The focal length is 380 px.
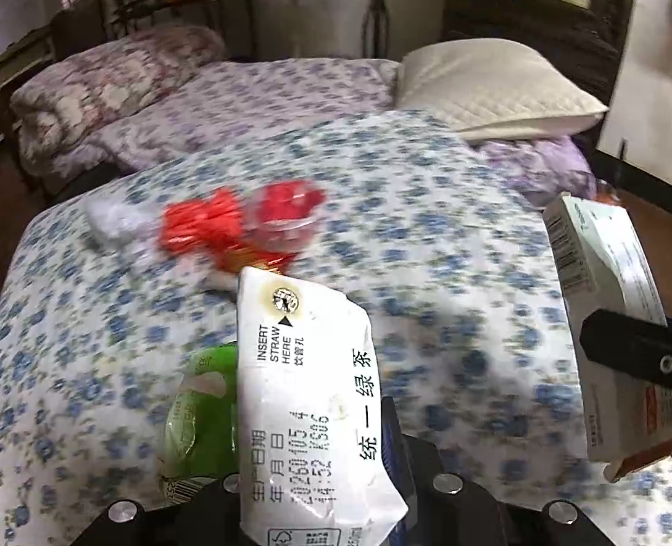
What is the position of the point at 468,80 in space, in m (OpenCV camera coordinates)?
(0.238, -0.362, 0.609)

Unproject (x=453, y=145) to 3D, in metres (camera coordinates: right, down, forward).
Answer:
(0.119, -0.133, 0.364)

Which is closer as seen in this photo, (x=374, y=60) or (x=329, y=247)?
(x=329, y=247)

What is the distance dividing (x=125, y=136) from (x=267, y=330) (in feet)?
3.426

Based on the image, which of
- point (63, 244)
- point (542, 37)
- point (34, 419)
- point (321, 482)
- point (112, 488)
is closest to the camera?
point (321, 482)

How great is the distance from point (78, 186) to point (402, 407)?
172.4cm

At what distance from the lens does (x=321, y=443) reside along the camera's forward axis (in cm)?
6.6

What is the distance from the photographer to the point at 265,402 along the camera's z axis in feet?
0.215

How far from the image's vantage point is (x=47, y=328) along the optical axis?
22.6cm

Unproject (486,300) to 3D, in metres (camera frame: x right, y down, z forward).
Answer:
(0.096, 0.016, 0.229)

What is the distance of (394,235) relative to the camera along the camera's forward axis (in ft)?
0.895

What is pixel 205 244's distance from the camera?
0.253 metres

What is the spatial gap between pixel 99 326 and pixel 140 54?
51.27 inches

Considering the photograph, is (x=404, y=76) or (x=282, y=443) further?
(x=404, y=76)

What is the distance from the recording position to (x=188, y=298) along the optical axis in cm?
23.9

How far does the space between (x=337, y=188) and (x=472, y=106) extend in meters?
0.381

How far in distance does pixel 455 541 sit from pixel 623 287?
10.8 cm

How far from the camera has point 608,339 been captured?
0.102 meters

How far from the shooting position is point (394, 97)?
0.943 metres

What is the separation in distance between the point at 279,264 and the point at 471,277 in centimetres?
12.5

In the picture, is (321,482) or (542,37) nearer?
(321,482)

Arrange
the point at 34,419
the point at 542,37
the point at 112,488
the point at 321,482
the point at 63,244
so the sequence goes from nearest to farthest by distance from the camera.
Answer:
the point at 321,482, the point at 112,488, the point at 34,419, the point at 63,244, the point at 542,37

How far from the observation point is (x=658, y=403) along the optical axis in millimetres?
92
